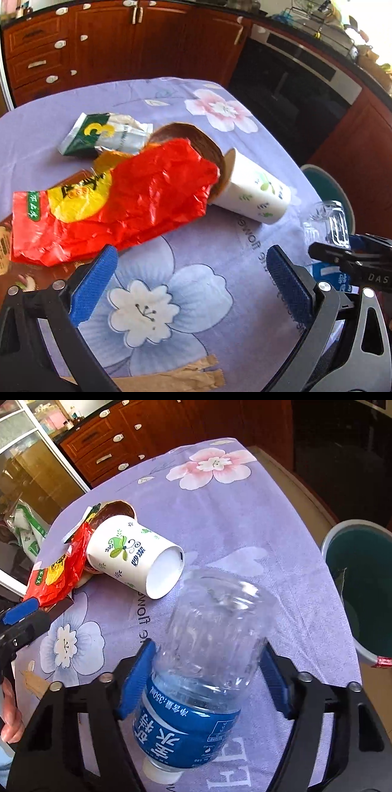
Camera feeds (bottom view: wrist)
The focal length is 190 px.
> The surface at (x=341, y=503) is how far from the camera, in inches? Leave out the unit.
18.9
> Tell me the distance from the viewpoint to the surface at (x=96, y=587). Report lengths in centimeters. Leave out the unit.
22.4
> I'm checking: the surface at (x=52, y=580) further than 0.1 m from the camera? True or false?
true
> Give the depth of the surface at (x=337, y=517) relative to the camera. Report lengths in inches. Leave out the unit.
21.5
